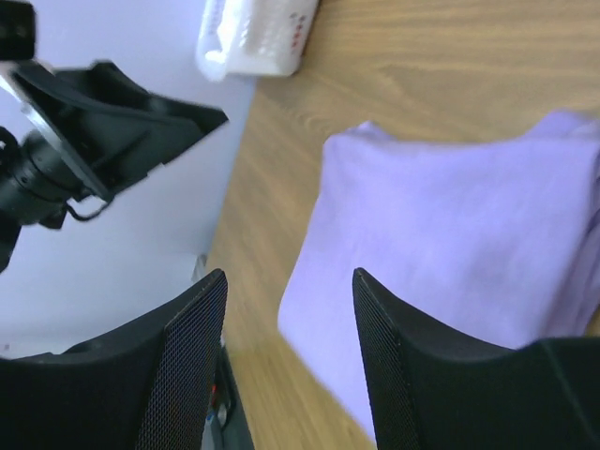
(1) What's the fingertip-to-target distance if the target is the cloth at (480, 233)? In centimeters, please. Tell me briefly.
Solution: 12.9 centimeters.
